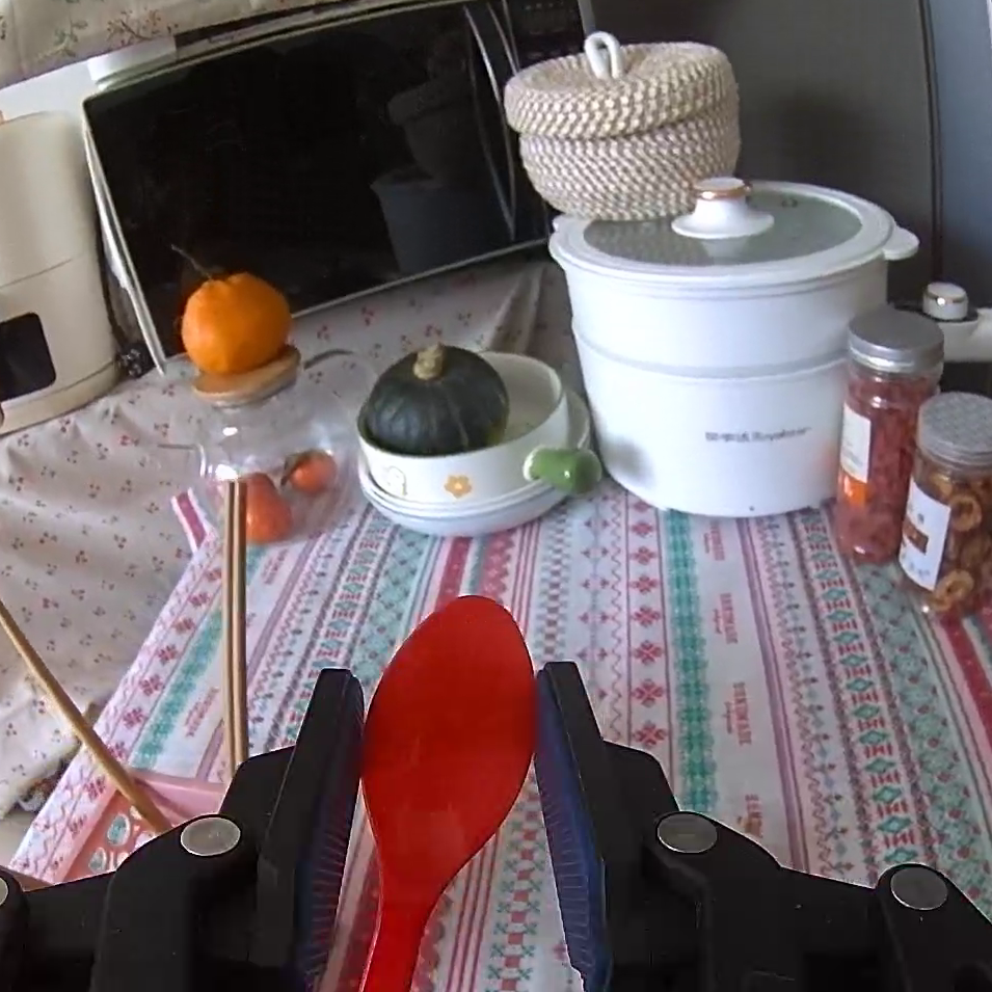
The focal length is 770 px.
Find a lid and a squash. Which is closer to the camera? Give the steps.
Lid: at (892, 341), depth ≈ 36.6 cm
Squash: at (443, 402), depth ≈ 52.0 cm
Depths: 36.6 < 52.0
Closer to the camera: lid
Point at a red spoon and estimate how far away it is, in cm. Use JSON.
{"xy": [454, 712], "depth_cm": 11.2}
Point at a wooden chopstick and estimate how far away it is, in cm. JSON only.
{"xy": [96, 749], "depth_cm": 27.7}
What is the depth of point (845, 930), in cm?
6.3
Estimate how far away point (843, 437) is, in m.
0.419
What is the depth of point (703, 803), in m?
0.330
